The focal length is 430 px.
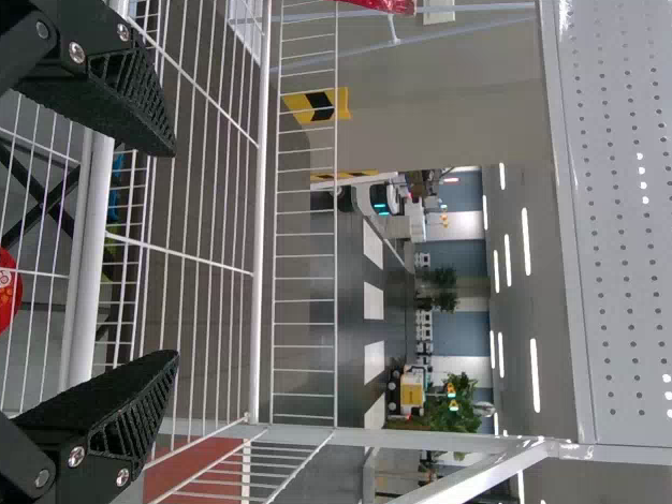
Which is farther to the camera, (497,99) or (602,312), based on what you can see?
(497,99)

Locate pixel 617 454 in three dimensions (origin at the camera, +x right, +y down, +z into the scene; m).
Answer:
(0.266, 0.192, 0.393)

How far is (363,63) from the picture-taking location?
1660 millimetres

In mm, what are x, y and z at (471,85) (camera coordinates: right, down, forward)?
(501, -618, 1548)

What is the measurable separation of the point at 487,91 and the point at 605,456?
144.6 cm

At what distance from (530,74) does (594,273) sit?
131.8 cm

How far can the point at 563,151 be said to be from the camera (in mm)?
454

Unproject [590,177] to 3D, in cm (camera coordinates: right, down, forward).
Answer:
(27.1, -7.9, 44.3)

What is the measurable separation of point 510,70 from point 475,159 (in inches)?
24.39

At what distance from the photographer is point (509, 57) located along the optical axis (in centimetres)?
150.0

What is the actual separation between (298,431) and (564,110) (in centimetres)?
46.3

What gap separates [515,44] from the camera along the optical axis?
4.897 feet

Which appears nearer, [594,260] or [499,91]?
[594,260]

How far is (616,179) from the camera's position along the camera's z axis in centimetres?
43.6

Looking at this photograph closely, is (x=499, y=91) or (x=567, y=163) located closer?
(x=567, y=163)

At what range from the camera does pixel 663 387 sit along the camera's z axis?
1.283 ft

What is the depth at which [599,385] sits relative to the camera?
40.4cm

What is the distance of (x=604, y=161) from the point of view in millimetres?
443

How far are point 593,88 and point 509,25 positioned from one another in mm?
1262

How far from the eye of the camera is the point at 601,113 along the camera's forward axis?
0.452m

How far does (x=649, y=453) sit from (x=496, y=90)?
1.439 meters
